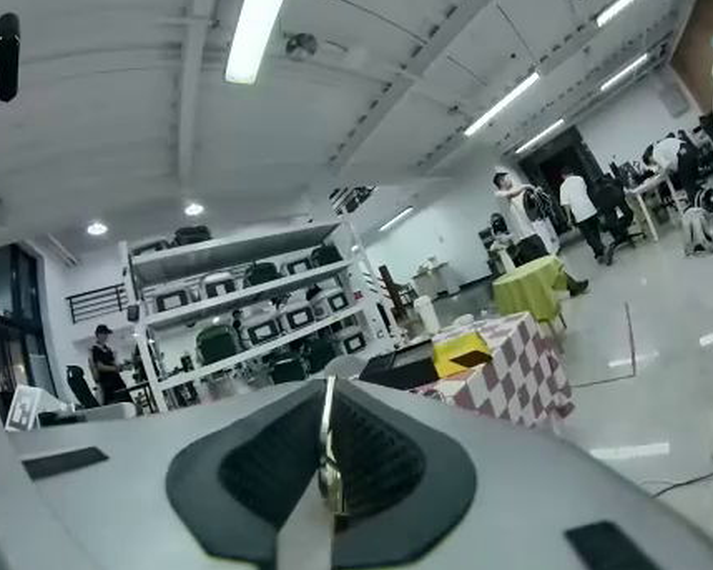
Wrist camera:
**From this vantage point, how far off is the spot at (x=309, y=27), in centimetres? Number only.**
128

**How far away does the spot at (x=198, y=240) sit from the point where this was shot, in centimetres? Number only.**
184

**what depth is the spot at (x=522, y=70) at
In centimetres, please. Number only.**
256

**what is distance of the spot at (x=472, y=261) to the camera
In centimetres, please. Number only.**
553

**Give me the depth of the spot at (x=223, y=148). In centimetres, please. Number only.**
217

